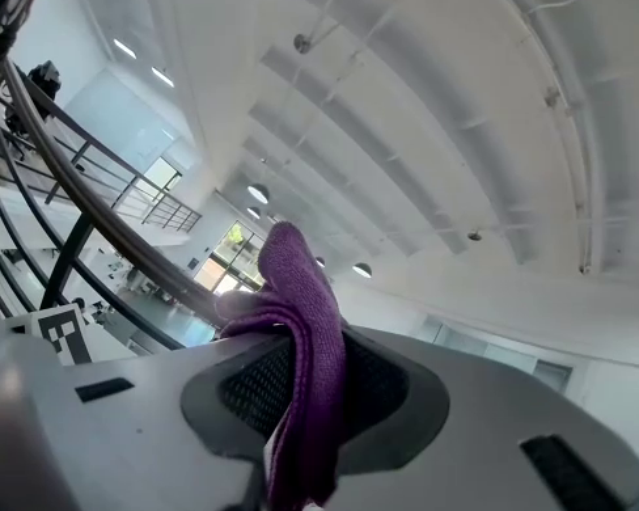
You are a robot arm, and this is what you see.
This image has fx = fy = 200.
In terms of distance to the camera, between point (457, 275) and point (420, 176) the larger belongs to point (457, 275).
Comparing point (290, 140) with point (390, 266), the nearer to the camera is point (290, 140).
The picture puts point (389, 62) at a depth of 1.7 m.
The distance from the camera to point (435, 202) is 3.7 m.
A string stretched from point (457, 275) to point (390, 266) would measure 2.5 m.
